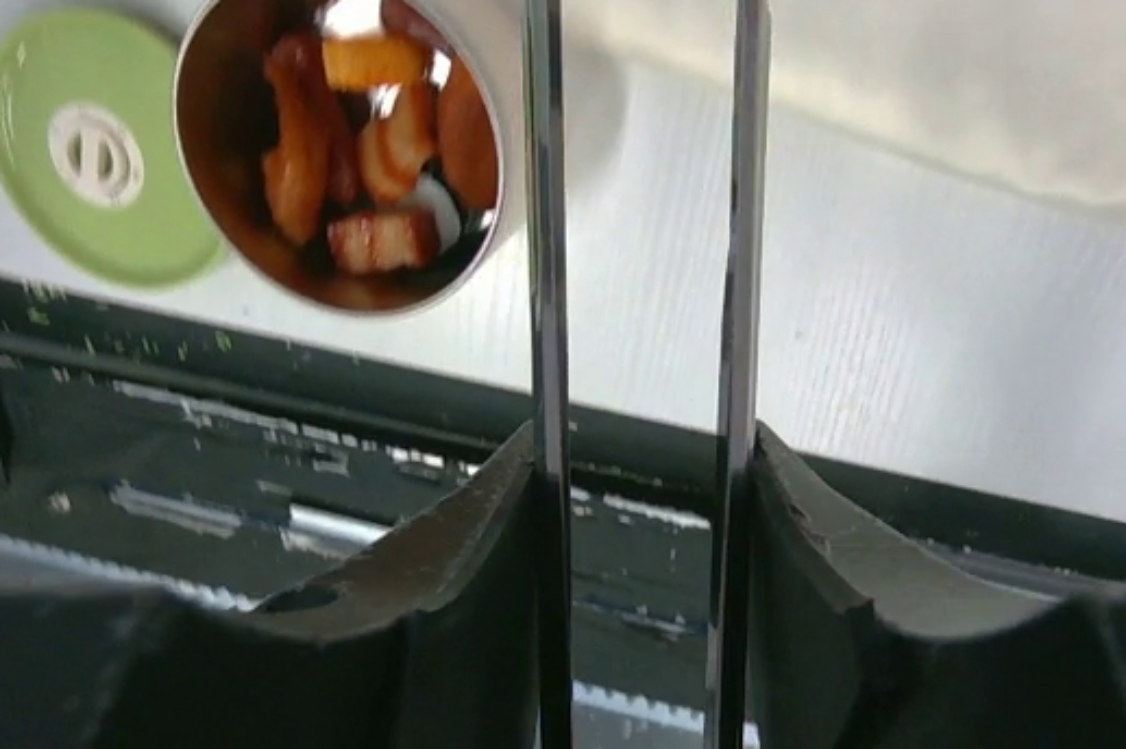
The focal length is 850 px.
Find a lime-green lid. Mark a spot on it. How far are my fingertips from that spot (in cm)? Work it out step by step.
Where the fingertips would meet: at (644, 430), depth ≈ 14.9 cm
Lime-green lid: at (77, 81), depth ≈ 33.5 cm
Forward = object depth - fingertip depth = 33.5 - 14.9 = 18.6 cm
Right of the fingertips ≈ -22.9 cm
Down from the fingertips ≈ -11.7 cm
Total distance = √(forward² + right² + down²) = √(18.6² + (-22.9)² + (-11.7)²) = 31.7 cm
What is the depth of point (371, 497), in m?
0.408
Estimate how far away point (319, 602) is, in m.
0.070
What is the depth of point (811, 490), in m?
0.106
